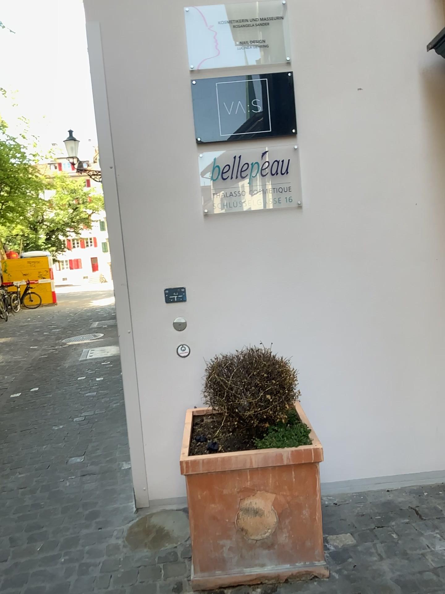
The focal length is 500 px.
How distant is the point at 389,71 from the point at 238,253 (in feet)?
3.84

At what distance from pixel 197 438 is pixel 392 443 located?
109 centimetres

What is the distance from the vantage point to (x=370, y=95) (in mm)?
2479

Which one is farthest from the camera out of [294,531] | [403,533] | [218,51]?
[218,51]

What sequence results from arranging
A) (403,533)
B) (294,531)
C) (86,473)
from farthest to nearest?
1. (86,473)
2. (403,533)
3. (294,531)

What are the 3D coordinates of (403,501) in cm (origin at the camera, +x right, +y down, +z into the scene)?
(89, 102, 246)

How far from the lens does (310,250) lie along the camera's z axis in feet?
8.30

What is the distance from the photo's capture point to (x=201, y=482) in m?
1.94

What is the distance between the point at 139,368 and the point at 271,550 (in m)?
1.05

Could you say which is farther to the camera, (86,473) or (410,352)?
(86,473)

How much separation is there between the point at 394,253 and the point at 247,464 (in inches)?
52.0

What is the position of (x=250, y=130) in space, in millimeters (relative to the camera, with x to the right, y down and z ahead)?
(133, -819, 2455)

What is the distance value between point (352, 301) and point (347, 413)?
1.92 ft

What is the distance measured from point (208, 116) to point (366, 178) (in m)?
0.85

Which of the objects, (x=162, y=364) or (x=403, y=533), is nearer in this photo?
(x=403, y=533)

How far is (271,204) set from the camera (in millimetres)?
2508

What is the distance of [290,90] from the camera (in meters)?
2.46

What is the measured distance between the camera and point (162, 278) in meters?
2.53

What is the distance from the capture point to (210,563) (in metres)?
1.98

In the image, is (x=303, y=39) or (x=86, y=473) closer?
(x=303, y=39)

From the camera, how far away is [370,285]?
2.55 meters

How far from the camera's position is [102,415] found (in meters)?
4.18

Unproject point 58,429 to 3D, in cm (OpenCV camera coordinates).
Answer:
(-131, 106, 393)
